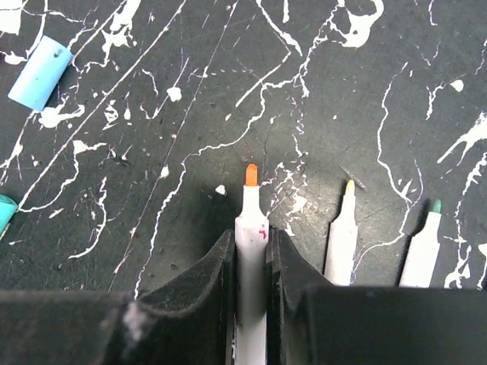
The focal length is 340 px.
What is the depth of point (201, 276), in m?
0.090
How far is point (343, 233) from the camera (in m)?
0.152
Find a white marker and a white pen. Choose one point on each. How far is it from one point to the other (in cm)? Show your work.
White marker: pixel (343, 230), depth ~ 15.2 cm
White pen: pixel (419, 267), depth ~ 15.5 cm
Offset across the image ~ 4.0 cm
Depth offset = 15.5 - 15.2 = 0.3 cm
Straight-line distance = sqrt(offset across the image**2 + depth offset**2) = sqrt(4.0**2 + 0.3**2) = 4.0 cm
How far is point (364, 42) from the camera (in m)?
0.159
